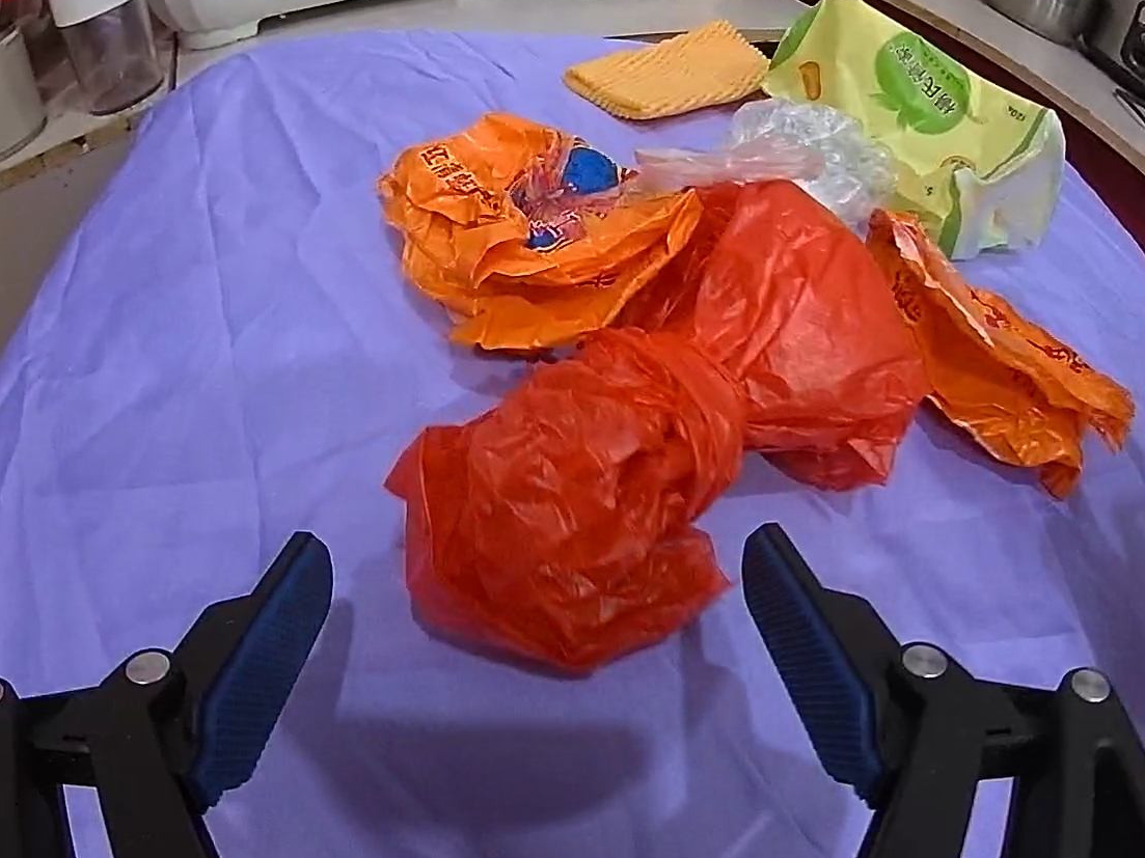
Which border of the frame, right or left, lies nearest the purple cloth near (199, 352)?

left

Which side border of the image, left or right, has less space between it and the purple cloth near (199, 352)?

left

